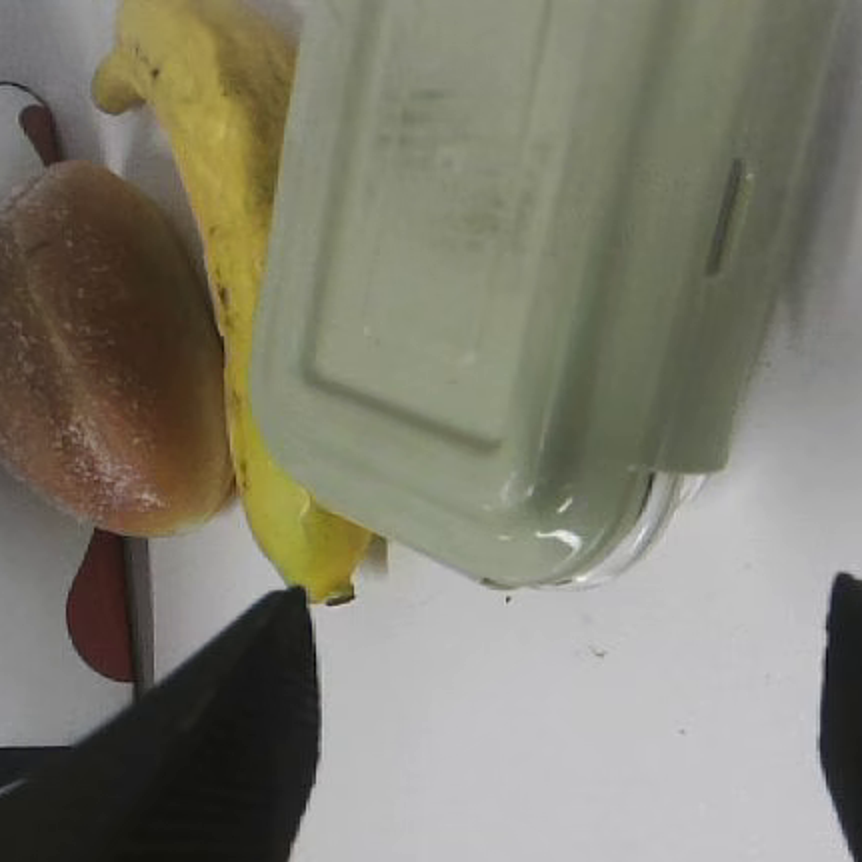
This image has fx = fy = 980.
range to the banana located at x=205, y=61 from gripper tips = 8 inches.
